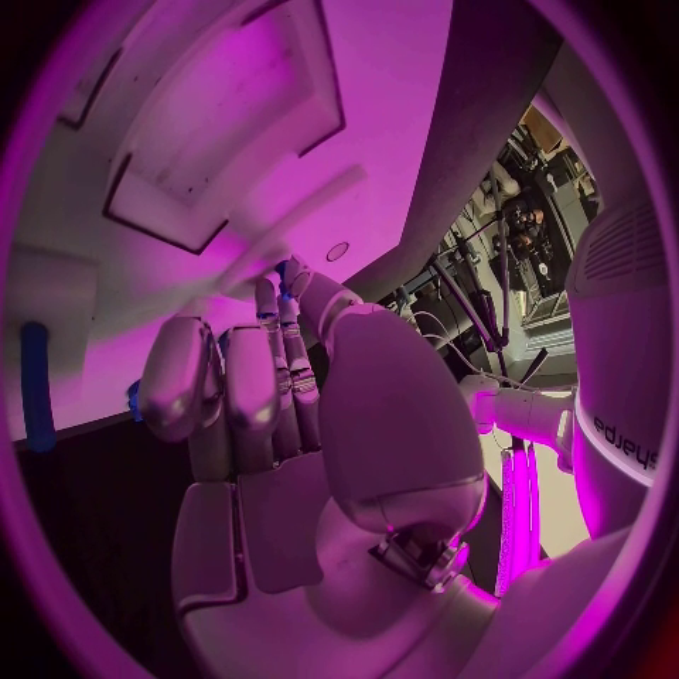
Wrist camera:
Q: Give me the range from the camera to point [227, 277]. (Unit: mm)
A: 109 mm
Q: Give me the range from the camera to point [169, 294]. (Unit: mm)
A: 85 mm
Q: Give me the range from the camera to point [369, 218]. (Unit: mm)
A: 143 mm
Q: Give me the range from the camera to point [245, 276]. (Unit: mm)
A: 116 mm
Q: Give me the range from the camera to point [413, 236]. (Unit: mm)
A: 257 mm
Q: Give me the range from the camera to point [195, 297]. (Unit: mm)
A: 104 mm
